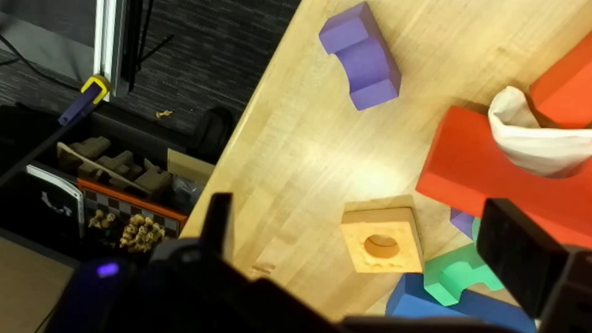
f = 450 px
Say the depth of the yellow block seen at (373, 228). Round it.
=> roughly 49 cm
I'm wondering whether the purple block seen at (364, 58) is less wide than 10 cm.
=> yes
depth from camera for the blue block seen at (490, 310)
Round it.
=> roughly 52 cm
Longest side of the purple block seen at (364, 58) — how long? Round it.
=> roughly 8 cm
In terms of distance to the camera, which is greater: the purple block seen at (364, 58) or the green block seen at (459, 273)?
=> the green block
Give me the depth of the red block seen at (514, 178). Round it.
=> roughly 36 cm
